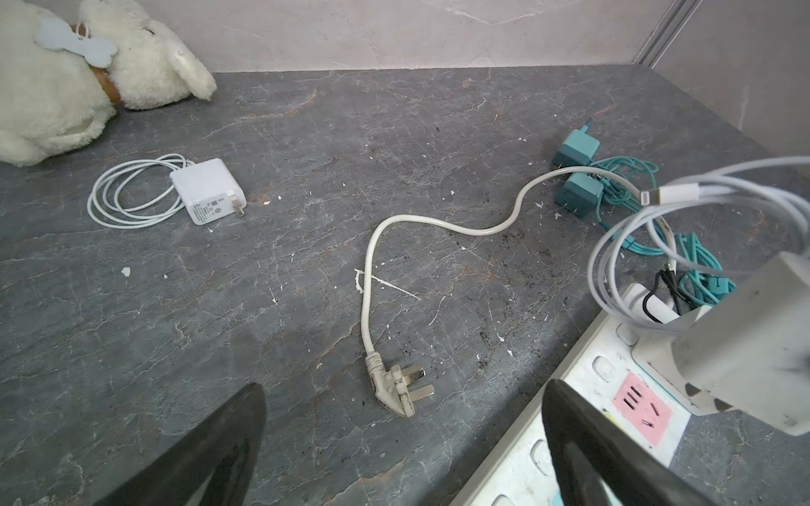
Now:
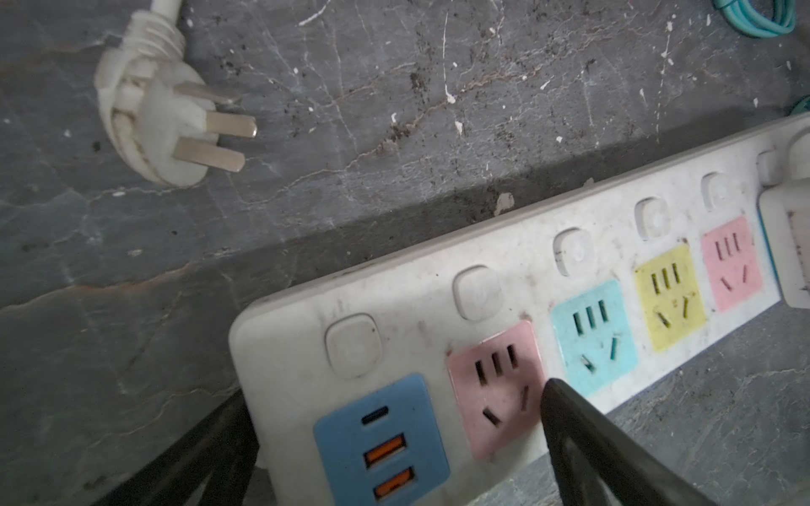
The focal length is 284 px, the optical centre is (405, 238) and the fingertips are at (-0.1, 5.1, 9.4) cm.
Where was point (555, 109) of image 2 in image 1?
[556, 329]
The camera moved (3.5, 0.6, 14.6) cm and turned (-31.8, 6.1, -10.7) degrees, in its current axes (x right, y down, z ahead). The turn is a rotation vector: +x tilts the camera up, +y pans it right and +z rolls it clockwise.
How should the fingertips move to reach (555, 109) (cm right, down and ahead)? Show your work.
In image 1: (556, 329)
Lens distortion: small, but non-square pixels can throw off triangulation
Estimated depth ≈ 14.3 cm
Right of the camera ≈ 7.5 cm
Down from the camera ≈ -6.1 cm
Offset = (right, down, depth) - fingertips = (7.5, -6.1, 14.3) - (-0.1, 5.1, 9.4) = (7.6, -11.2, 4.9) cm
Between the fingers? no
